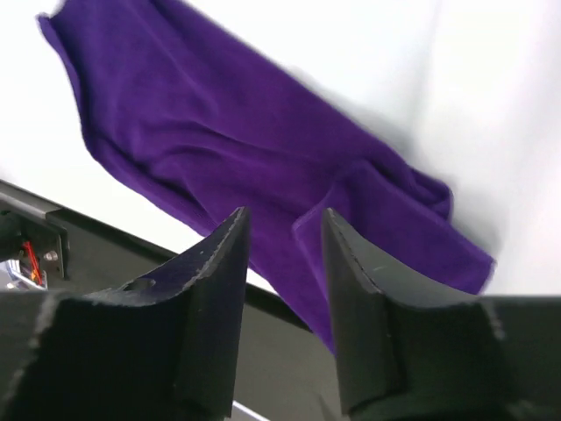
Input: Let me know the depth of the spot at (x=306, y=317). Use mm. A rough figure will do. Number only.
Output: 272
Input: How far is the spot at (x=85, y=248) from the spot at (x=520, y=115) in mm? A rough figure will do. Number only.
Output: 437
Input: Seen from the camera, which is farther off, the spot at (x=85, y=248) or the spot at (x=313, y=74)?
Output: spot at (x=85, y=248)
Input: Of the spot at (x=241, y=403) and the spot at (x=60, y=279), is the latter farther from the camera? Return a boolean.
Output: true
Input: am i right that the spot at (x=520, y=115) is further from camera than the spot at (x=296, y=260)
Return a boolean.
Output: false
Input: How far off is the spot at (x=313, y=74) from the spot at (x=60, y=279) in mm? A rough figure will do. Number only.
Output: 403
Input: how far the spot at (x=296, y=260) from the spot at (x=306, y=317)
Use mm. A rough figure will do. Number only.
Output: 51
